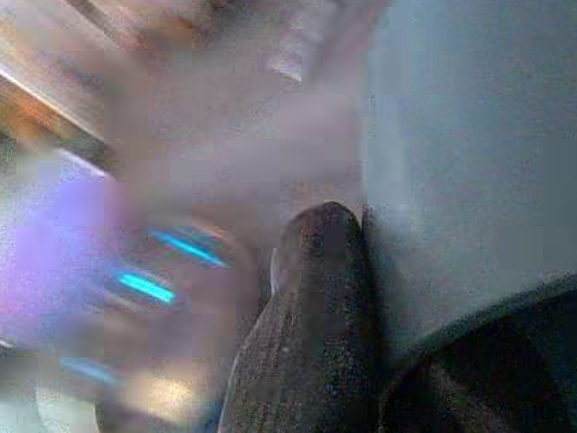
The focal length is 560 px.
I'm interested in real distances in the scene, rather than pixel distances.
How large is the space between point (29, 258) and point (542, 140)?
378 mm

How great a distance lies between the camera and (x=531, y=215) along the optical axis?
5.6 centimetres

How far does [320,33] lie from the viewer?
0.43 meters

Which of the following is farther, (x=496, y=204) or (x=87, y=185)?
(x=87, y=185)

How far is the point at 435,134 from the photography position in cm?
7.0

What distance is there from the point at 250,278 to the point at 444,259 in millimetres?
276

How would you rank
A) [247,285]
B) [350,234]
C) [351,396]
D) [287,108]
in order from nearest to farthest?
[351,396], [350,234], [247,285], [287,108]

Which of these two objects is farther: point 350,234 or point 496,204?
point 350,234

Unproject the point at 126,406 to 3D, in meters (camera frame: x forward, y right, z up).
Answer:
(0.310, -0.089, -0.105)

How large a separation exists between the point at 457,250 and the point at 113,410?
0.30 meters

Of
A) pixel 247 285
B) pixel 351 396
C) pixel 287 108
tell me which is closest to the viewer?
pixel 351 396

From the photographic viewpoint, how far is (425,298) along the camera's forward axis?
62 millimetres

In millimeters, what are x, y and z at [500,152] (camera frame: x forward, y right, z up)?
(61, 24, 7)

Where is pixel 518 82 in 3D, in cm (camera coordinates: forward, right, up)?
(6.4, 2.8, 1.6)

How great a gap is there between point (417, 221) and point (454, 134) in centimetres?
1.2

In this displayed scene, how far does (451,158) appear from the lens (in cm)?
6.6

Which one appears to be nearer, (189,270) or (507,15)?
(507,15)

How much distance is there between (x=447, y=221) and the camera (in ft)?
0.20

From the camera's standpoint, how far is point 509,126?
2.43 inches

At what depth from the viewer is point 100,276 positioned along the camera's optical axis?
1.255ft

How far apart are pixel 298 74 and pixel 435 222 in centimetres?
37.1

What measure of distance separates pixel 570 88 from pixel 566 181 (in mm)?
12

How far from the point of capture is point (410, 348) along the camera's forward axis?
62 mm
